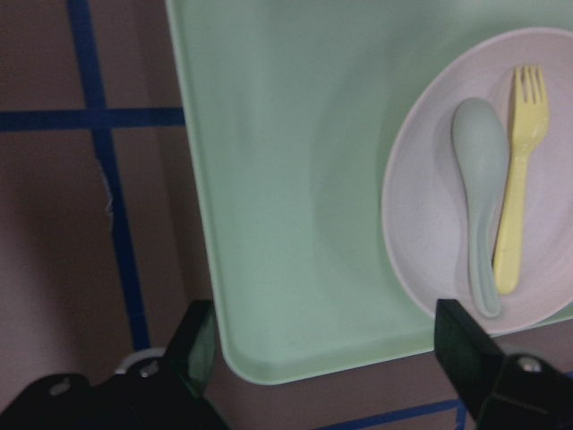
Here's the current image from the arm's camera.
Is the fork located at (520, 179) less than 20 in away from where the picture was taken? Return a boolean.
True

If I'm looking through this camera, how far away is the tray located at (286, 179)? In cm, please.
25.1 cm.

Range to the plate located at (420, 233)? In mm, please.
279 mm.

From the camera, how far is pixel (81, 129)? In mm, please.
216 mm.

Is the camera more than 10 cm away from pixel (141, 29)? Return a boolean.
True

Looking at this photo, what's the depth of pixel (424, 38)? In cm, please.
24.8 cm.

